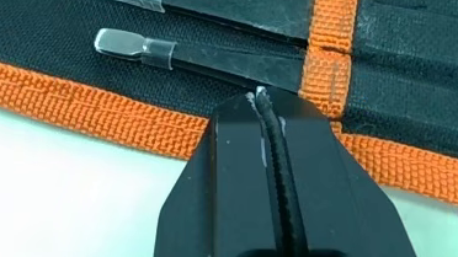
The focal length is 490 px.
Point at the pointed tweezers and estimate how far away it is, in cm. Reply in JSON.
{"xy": [248, 69], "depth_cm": 10.3}
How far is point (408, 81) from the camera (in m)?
0.103
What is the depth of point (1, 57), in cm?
10.6
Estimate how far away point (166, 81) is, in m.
0.106
